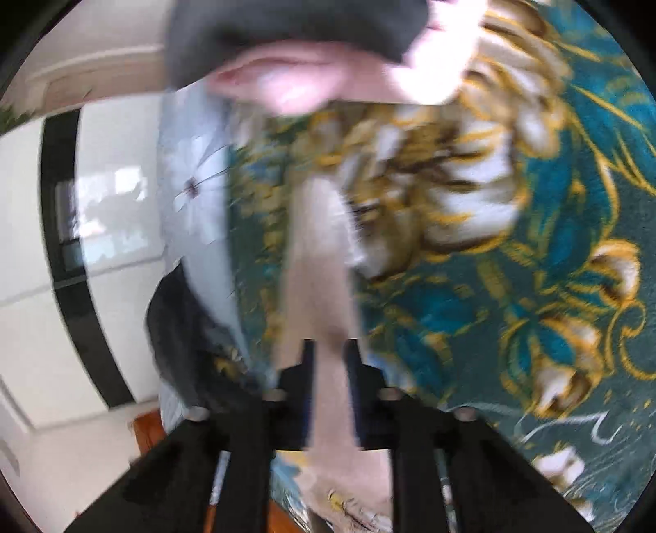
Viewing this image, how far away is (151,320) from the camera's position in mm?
374

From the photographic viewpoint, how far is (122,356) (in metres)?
0.963

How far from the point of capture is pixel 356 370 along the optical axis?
0.096 metres

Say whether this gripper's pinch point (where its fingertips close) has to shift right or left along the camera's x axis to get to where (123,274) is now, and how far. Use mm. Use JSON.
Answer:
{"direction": "left", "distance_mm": 962}

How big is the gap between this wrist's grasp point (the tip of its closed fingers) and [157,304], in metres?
0.391

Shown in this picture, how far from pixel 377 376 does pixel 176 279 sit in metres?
0.437

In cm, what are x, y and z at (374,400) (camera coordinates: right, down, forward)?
(1.7, 4.3, 8.0)

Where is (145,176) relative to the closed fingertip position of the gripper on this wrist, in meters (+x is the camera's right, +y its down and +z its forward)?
(-0.811, -0.498, 0.710)

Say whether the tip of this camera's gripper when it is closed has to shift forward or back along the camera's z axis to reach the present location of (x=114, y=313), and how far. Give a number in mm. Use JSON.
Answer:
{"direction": "forward", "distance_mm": 776}

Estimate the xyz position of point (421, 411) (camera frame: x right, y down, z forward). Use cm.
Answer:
(3.1, 4.3, 7.0)

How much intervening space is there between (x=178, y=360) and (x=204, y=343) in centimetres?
6.0

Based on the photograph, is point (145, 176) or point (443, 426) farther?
point (145, 176)

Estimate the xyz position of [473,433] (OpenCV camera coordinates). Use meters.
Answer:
(0.045, 0.047, 0.056)

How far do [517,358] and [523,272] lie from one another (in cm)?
4.7

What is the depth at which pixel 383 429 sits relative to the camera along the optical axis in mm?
71

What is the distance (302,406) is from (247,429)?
0.074 feet

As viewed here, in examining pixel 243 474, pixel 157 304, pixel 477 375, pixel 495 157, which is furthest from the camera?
pixel 157 304

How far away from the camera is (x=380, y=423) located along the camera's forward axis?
0.073 metres

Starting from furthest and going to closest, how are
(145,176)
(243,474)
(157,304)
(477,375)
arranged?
1. (145,176)
2. (157,304)
3. (477,375)
4. (243,474)

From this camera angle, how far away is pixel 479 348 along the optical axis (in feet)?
0.387

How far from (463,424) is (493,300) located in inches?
2.87

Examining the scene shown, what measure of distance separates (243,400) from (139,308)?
3.300 ft

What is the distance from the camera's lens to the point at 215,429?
6.6cm

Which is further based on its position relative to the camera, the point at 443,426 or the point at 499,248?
the point at 499,248

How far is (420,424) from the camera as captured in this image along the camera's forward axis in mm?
64

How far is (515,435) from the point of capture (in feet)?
0.327

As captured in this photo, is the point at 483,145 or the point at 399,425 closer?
the point at 399,425
